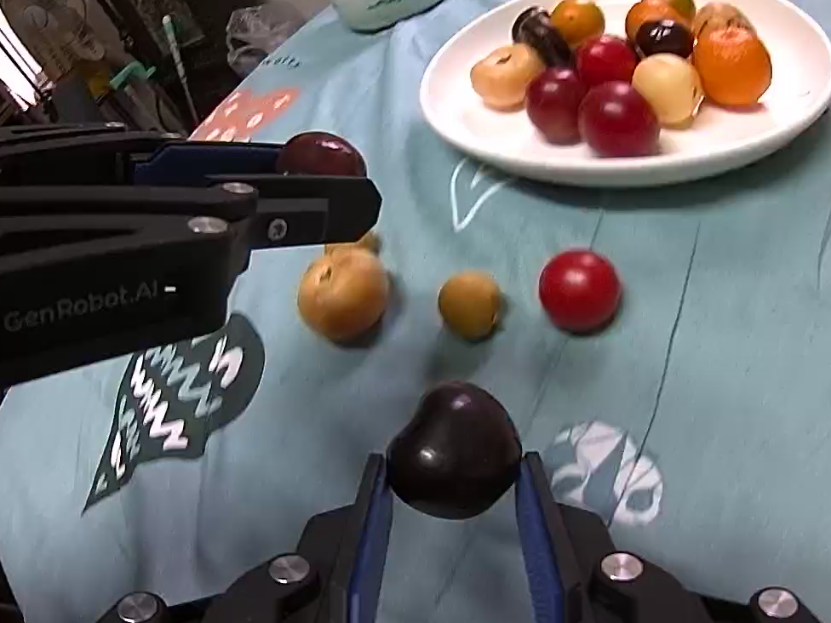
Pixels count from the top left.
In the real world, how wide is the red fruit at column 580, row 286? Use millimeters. 31 mm.
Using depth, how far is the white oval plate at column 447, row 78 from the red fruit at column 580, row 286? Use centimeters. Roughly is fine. 20 cm.
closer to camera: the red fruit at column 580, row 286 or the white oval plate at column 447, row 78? The red fruit.
